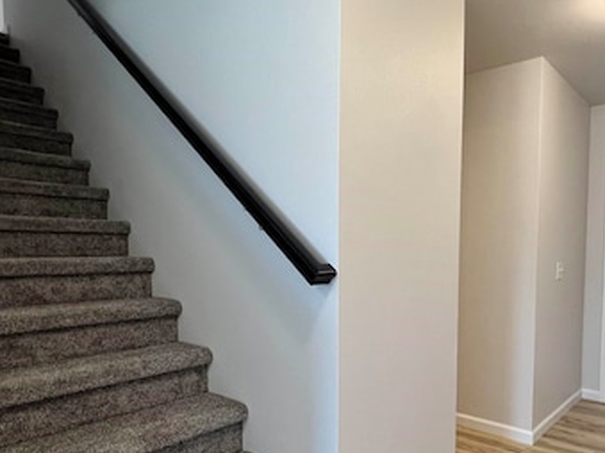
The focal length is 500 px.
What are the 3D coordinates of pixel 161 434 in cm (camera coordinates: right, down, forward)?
(-46, 71, 169)

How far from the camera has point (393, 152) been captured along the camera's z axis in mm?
1820

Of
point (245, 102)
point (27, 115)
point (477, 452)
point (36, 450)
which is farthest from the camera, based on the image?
point (27, 115)

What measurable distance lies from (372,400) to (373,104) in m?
1.04

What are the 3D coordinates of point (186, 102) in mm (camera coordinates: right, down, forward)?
(-454, -493, 2181)

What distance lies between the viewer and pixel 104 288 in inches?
88.9

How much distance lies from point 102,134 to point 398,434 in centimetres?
211

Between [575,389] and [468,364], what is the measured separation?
42.2 inches

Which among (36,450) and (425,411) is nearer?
(36,450)

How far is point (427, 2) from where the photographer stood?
202cm

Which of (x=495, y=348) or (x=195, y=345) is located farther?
(x=495, y=348)

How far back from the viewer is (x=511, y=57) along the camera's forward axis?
291cm

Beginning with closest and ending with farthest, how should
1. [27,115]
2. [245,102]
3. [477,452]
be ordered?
[245,102] → [477,452] → [27,115]

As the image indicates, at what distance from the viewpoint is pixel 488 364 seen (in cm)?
297

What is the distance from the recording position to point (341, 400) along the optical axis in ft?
5.21

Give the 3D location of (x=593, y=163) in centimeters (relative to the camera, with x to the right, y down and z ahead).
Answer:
(222, -48, 356)

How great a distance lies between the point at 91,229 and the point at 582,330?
3.36 metres

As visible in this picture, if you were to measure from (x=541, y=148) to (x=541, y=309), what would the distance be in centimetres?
98

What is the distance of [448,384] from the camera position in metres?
2.09

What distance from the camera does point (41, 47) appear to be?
139 inches

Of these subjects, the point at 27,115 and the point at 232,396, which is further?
the point at 27,115

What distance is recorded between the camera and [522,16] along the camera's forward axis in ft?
7.92

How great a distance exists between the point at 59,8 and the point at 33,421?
2.57m
